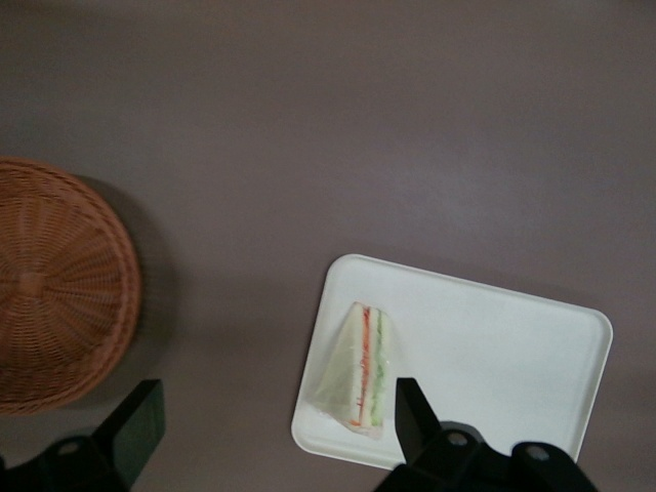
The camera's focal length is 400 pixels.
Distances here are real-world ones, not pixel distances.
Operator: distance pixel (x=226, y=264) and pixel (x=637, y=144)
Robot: Around 21.6 inches
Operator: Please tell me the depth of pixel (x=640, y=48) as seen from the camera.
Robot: Around 19.8 inches
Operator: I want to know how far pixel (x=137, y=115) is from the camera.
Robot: Around 19.4 inches
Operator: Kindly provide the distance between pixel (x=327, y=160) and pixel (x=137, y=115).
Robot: Around 9.6 inches
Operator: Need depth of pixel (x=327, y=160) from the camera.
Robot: Around 19.7 inches
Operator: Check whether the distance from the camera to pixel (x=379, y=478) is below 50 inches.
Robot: Yep
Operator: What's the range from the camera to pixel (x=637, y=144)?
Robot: Around 20.0 inches
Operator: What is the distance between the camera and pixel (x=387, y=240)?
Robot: Around 20.0 inches
